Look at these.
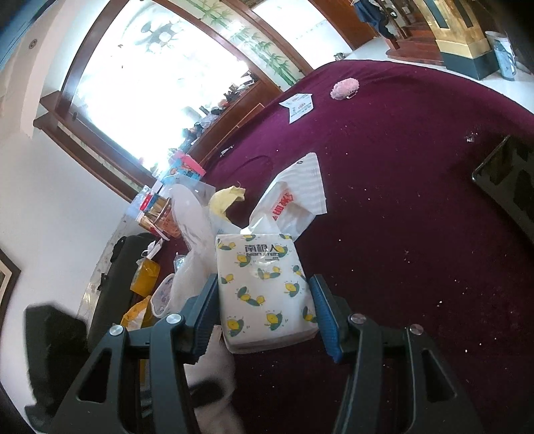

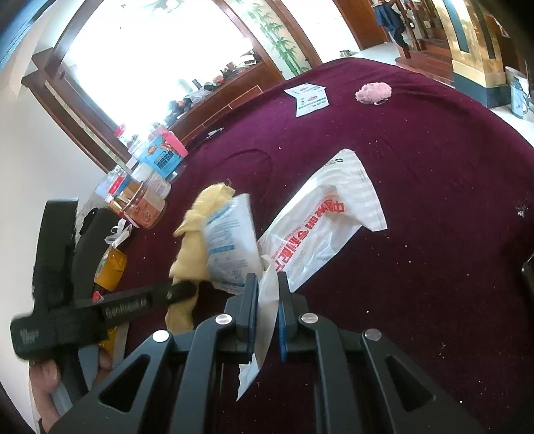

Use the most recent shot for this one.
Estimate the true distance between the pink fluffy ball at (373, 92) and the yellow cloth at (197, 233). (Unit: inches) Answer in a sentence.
The real-world distance between the pink fluffy ball at (373, 92) and the yellow cloth at (197, 233) is approximately 11.8 in.
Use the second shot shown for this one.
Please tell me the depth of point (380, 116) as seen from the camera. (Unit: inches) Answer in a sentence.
Point (380, 116) sits 8.5 in from the camera.
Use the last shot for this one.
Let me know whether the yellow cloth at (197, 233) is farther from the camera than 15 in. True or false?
false
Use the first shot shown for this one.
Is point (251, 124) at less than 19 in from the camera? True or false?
false
